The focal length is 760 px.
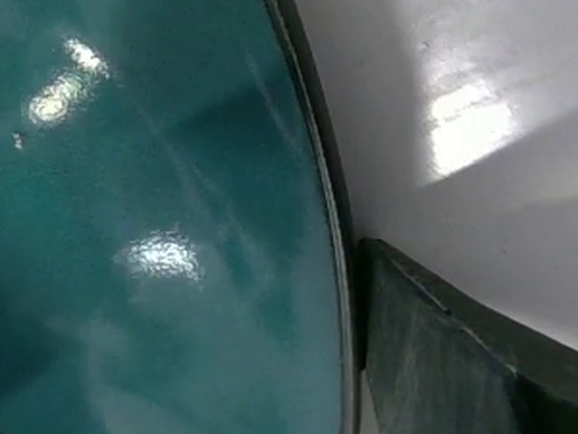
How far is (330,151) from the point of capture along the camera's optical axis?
0.125m

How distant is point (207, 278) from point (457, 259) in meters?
0.047

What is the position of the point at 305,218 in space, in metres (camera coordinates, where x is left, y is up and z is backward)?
(-0.002, 0.000, -0.130)

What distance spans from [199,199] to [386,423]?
0.162 feet

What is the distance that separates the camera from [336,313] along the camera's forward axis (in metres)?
0.138

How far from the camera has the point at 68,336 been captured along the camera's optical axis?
178 mm

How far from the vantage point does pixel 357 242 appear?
14.6 centimetres

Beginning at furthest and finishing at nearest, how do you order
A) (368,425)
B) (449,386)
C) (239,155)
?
1. (368,425)
2. (239,155)
3. (449,386)

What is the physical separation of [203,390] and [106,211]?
4.7 cm

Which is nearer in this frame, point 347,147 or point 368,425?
point 347,147

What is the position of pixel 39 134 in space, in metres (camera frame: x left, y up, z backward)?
(0.050, 0.016, -0.146)

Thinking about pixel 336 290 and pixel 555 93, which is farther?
pixel 336 290

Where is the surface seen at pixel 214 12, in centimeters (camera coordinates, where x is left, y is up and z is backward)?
(1.1, 3.1, -11.4)

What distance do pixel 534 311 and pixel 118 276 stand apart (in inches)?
3.20

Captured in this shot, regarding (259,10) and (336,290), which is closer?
(259,10)

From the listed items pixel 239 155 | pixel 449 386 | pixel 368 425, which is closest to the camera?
pixel 449 386

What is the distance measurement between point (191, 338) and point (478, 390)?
0.084 meters

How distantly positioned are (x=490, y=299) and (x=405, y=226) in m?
0.019

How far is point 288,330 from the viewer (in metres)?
0.146

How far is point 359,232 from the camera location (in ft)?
0.472

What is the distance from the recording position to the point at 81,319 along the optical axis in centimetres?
17.3

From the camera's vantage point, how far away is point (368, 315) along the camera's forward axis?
140 millimetres

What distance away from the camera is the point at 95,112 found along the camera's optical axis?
0.137 metres
